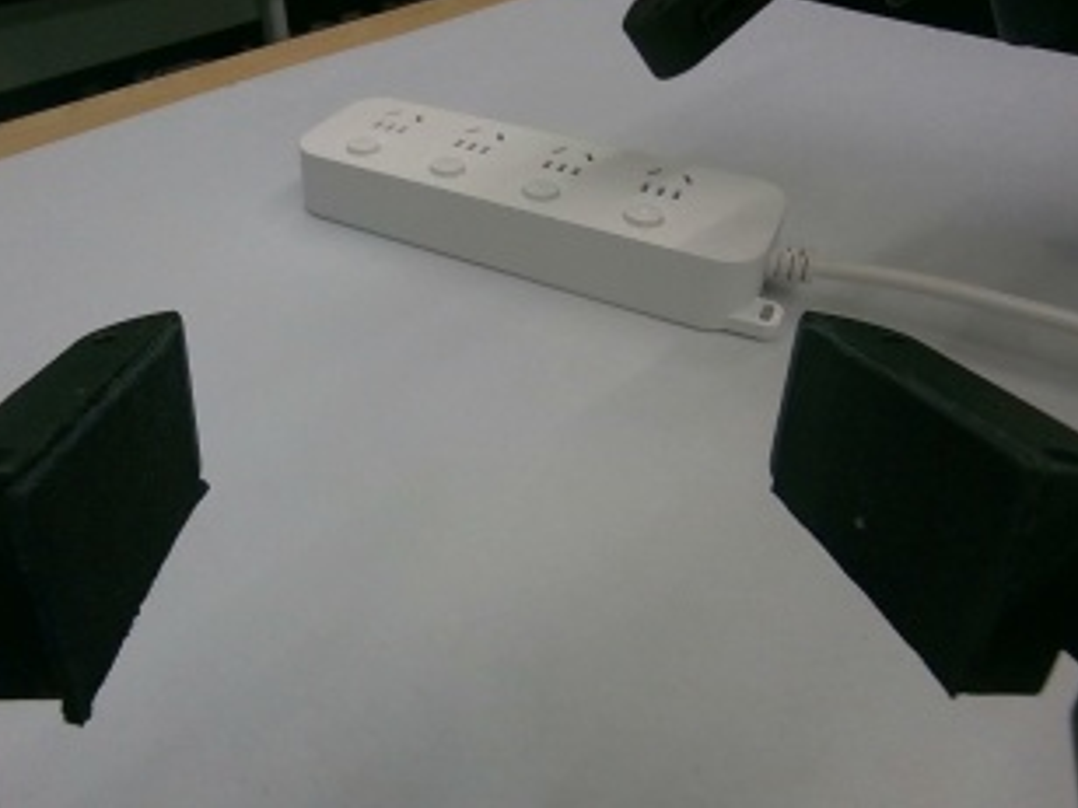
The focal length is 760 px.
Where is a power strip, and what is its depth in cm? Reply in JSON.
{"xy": [631, 229], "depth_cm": 28.6}
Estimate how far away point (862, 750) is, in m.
0.176
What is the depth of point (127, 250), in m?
0.344
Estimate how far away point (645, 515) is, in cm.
22.7
